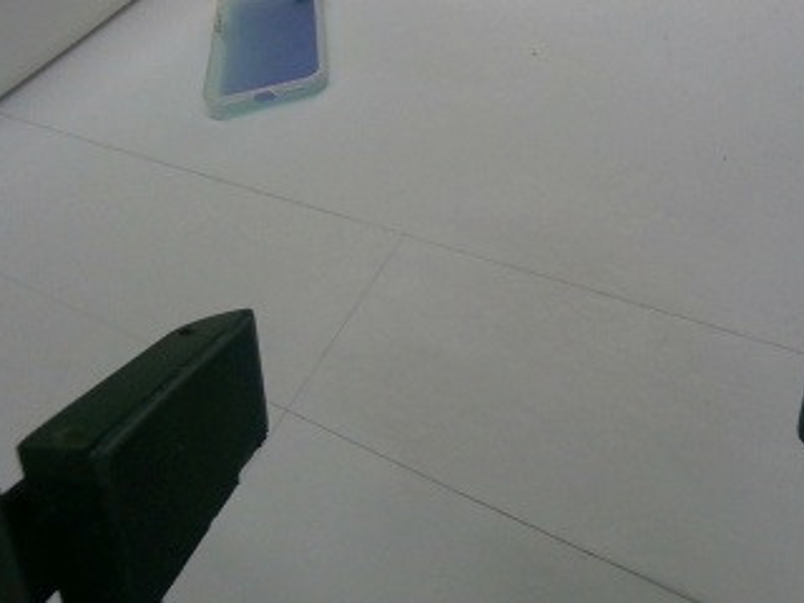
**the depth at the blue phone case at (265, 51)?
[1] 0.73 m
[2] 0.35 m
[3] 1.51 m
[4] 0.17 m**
[2]

